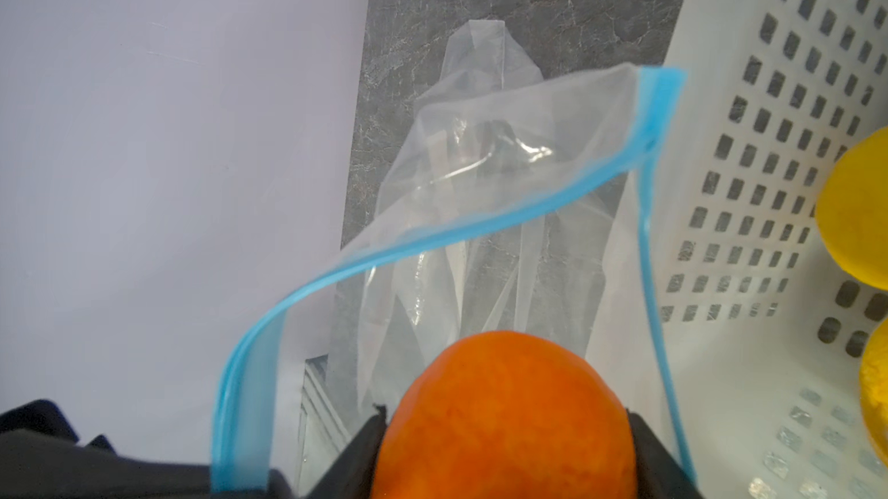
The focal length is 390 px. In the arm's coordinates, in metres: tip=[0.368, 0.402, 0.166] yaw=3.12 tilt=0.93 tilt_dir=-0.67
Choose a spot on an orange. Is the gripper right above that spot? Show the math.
Orange: at (505, 446)
Going straight down, the gripper lands at: (600, 385)
Gap right in the picture ≈ 0.021 m, after correcting for the viewing angle (in raw pixels, the point is left of the landing spot)
Gap up in the picture ≈ 0.012 m, after correcting for the viewing angle (in raw pixels, the point is below the landing spot)
Picture right, in the arm's axes = (cos(yaw), sin(yaw)) = (cos(3.12), sin(3.12)) = (-1.000, 0.022)
Picture up, in the arm's axes = (-sin(yaw), cos(yaw)) = (-0.022, -1.000)
Move = gap right * picture right + gap up * picture up = 0.021 * (-1.000, 0.022) + 0.012 * (-0.022, -1.000) = (-0.021, -0.012) m
Goal = tip + move = (0.368, 0.402) + (-0.021, -0.012) = (0.347, 0.390) m
Distance to move = sqrt((-0.021)^2 + (-0.012)^2) = 0.024 m
Lined up (within 0.02 m)? 0.024 >= 0.02, so no
